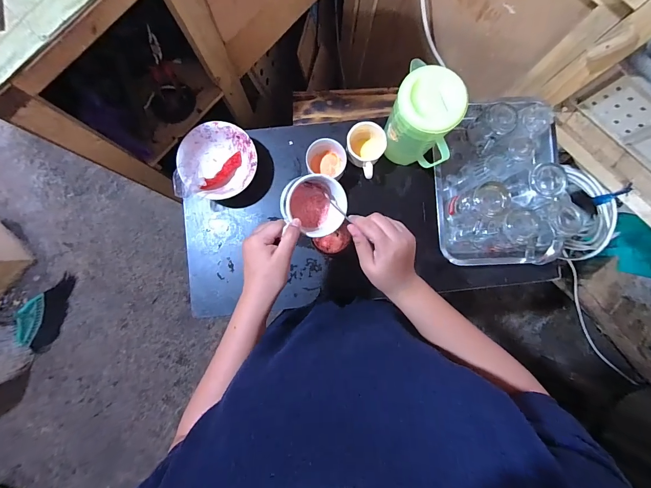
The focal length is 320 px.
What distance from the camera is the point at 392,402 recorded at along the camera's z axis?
0.939 ft

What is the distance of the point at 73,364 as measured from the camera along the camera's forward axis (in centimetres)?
128.5

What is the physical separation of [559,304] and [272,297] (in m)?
1.49

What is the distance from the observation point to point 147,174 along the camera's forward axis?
2.309 feet

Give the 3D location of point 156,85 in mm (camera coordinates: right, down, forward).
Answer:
(-360, -338, 683)

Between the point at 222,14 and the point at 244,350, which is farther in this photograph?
the point at 222,14

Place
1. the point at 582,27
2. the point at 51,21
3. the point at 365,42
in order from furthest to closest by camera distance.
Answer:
the point at 365,42 > the point at 582,27 > the point at 51,21

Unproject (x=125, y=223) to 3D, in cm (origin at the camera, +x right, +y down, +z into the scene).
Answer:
(-82.8, -8.4, 133.0)

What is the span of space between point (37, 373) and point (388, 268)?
1.56 metres

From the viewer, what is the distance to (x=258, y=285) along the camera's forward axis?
0.42m

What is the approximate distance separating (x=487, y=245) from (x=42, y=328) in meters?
1.62

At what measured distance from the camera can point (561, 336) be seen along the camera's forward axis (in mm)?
1378

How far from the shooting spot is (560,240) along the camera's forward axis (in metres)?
0.58

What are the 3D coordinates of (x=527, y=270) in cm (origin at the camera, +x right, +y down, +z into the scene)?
(42.0, 5.5, 66.6)

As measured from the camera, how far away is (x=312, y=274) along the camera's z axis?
685 millimetres

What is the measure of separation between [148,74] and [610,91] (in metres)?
0.95

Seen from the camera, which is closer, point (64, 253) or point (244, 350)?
point (244, 350)

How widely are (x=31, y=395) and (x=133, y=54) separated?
4.541 ft

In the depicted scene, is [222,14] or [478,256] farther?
[478,256]

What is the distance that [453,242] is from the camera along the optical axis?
0.69 meters

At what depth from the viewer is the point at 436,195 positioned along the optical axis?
655 mm

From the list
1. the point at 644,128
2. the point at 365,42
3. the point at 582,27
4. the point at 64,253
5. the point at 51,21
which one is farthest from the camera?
the point at 64,253

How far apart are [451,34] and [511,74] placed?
6.96 inches
